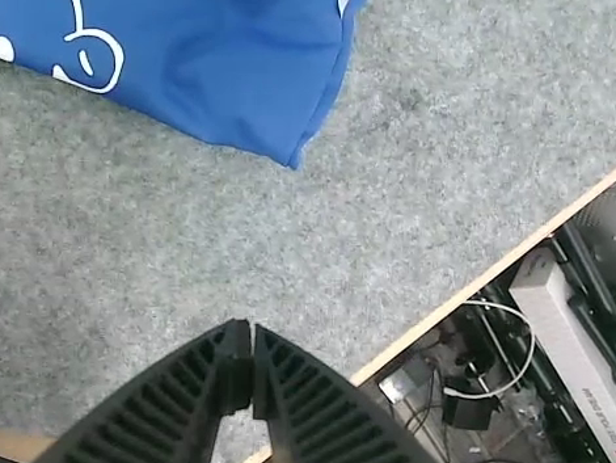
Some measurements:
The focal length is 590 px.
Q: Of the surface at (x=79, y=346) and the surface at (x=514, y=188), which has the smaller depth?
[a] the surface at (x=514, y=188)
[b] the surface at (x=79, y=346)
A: [b]
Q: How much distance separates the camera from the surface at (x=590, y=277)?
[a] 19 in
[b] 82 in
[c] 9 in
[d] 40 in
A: [d]
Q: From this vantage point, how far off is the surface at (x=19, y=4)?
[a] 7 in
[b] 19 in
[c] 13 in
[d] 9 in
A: [d]
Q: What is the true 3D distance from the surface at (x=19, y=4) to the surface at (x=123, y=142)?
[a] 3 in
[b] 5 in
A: [a]
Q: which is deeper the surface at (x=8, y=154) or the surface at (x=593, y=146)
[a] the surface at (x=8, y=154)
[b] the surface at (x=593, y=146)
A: [b]
